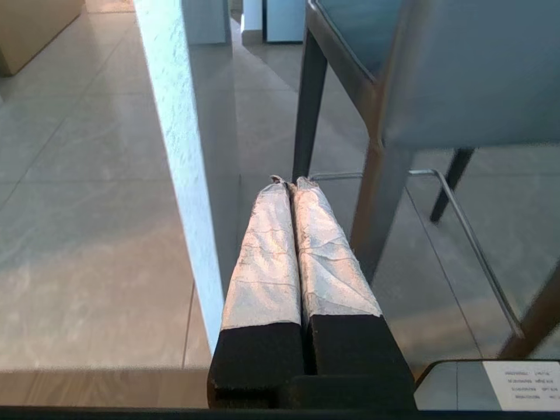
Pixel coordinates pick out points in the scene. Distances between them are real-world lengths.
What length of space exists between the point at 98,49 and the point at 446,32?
2.116 meters

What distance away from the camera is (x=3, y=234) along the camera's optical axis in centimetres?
95.9

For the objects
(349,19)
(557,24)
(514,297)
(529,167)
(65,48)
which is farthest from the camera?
(65,48)

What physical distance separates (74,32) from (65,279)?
1884 mm

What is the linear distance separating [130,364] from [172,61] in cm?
62.7

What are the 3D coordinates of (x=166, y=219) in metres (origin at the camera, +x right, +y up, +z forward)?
(-0.317, -0.027, 1.031)

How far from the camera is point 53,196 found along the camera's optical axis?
1079mm

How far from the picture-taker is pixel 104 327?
0.777 meters

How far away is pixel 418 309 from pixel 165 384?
560 mm

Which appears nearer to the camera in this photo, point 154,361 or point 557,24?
point 557,24

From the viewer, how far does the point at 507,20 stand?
0.277 metres

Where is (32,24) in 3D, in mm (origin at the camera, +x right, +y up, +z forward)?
(-1273, 959, 1841)

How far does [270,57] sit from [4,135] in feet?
4.006

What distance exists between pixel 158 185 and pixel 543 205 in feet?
3.695

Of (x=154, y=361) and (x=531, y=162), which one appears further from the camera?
(x=531, y=162)

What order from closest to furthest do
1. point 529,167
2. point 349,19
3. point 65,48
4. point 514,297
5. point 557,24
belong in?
point 557,24
point 349,19
point 514,297
point 529,167
point 65,48

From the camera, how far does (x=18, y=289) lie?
2.749 ft

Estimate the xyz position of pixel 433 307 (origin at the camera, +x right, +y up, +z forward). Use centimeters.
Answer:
(34.2, -21.7, 85.4)

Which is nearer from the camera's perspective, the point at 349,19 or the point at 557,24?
the point at 557,24

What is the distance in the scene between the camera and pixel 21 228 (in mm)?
975

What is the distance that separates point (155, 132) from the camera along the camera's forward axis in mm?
1362

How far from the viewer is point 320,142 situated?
1326 mm

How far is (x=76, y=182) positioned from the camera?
1.134 meters
